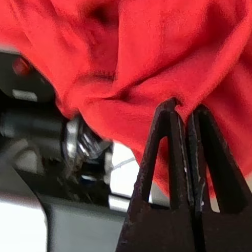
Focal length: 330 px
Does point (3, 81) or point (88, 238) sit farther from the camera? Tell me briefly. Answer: Point (3, 81), I'd say.
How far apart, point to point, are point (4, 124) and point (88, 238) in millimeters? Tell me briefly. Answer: Somewhere around 460 mm.
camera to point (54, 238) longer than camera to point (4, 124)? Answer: no
